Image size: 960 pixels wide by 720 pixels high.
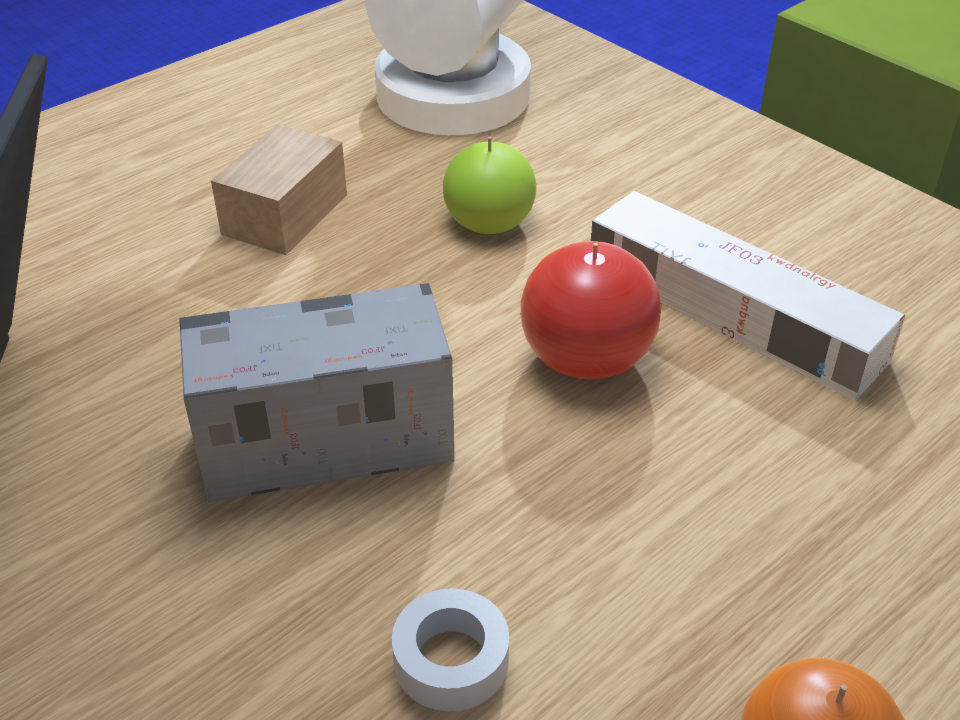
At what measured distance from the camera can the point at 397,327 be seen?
0.609 metres

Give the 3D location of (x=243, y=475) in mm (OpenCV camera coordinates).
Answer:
(-125, 61, 614)

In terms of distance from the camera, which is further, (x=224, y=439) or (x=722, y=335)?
(x=722, y=335)

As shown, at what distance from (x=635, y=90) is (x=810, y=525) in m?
0.458

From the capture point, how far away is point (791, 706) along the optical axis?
46.6 cm

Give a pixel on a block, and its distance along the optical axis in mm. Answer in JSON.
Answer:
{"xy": [280, 188], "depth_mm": 765}

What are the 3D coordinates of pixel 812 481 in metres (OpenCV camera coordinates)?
(0.181, 0.066, 0.634)

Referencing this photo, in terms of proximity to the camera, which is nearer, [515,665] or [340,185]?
[515,665]

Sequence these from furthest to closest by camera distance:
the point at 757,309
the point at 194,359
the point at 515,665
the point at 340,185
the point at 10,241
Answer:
the point at 340,185 → the point at 757,309 → the point at 10,241 → the point at 194,359 → the point at 515,665

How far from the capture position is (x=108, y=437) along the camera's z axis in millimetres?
659

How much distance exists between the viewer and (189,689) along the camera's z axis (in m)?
0.539

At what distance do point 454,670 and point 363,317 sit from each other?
192 millimetres

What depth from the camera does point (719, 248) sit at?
726 mm

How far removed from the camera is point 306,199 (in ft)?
2.582

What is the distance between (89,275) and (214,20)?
6.743 feet

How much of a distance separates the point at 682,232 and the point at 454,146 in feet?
0.735

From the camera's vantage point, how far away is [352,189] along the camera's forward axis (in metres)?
0.843

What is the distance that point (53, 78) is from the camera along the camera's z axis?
8.081 feet
